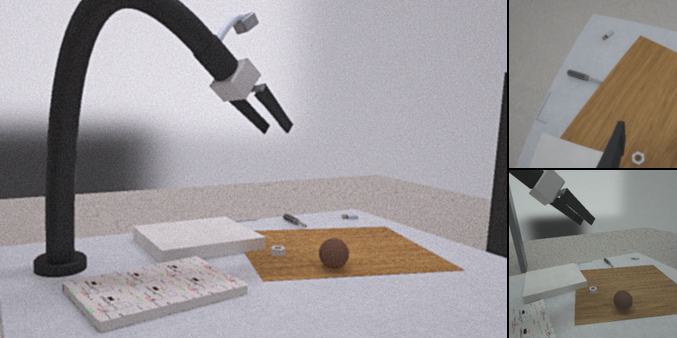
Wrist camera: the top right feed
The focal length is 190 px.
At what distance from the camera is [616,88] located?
499 mm

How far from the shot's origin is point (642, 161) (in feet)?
1.25

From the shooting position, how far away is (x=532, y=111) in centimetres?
137.0

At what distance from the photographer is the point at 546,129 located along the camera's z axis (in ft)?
1.53

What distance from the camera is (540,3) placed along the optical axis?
2.06 meters

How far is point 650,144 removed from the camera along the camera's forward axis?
0.41m

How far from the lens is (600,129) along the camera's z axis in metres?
0.45

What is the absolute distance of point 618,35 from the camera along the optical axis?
600 mm
